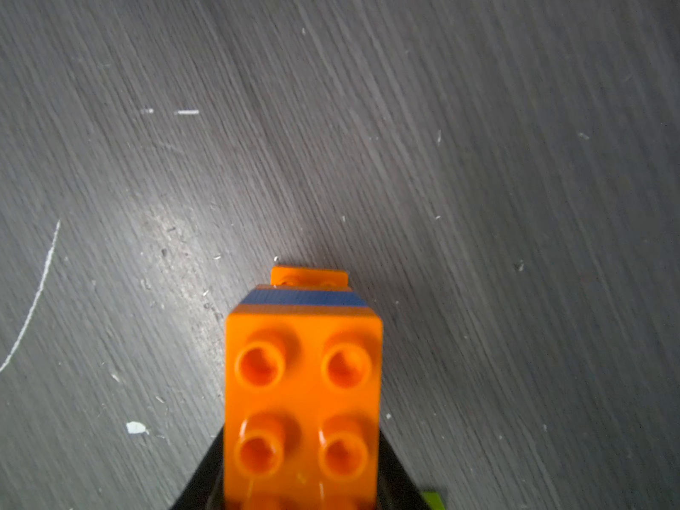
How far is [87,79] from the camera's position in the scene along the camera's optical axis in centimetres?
11.1

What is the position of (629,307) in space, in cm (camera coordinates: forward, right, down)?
(13.1, 11.7, 2.0)

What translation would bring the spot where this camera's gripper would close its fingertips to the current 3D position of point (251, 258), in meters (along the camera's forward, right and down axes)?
(0.027, -0.029, -0.050)

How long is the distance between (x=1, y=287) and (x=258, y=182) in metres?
0.130

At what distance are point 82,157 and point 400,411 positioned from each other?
0.574 ft

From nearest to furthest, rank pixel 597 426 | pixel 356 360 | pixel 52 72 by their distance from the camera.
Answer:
pixel 356 360 < pixel 52 72 < pixel 597 426

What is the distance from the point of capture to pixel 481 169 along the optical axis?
12.3cm

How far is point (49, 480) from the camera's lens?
125 millimetres

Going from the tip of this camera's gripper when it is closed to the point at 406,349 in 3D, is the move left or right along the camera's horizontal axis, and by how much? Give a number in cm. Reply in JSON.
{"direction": "right", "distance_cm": 3.9}

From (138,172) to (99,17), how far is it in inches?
2.42

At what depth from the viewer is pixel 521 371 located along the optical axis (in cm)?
13.1

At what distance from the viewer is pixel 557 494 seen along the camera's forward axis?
13.7 centimetres

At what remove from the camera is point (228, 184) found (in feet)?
0.388

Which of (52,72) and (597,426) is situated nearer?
(52,72)

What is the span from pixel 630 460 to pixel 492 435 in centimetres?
5.8

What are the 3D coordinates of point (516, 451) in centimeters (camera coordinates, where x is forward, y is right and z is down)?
(13.5, 7.7, 8.1)

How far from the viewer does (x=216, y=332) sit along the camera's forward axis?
0.404ft

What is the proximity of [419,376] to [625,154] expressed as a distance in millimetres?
116

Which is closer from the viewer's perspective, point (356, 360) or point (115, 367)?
point (356, 360)

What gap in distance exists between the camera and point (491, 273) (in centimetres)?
12.7

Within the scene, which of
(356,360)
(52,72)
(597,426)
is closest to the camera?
(356,360)

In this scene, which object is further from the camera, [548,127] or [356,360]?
[548,127]

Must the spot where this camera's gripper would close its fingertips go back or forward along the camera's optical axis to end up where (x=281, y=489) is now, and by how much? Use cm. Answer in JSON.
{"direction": "back", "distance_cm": 3.8}

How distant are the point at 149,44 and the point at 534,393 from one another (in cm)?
21.4

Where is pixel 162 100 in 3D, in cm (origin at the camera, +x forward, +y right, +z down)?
(11.4, -7.6, -6.1)

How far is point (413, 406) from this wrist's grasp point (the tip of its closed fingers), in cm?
5.7

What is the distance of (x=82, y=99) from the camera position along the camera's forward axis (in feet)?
0.367
